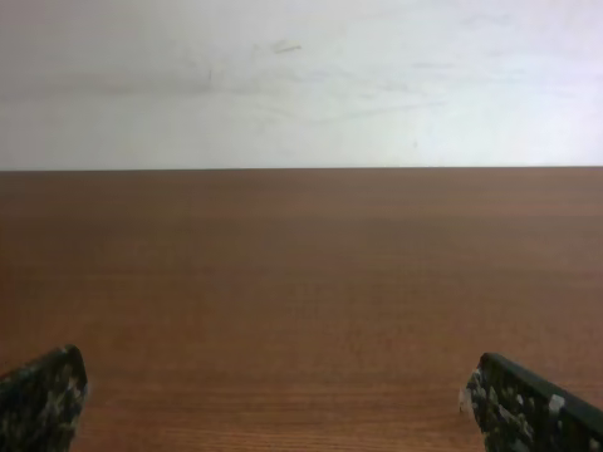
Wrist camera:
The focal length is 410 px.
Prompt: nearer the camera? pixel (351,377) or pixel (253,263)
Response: Between pixel (253,263) and pixel (351,377), the nearer to the camera turns out to be pixel (351,377).

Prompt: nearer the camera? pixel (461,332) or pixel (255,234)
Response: Between pixel (255,234) and pixel (461,332), the nearer to the camera turns out to be pixel (461,332).

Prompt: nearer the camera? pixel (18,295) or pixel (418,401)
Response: Between pixel (418,401) and pixel (18,295), the nearer to the camera turns out to be pixel (418,401).

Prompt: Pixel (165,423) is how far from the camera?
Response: In camera coordinates, pixel (165,423) has a depth of 26.5 cm.

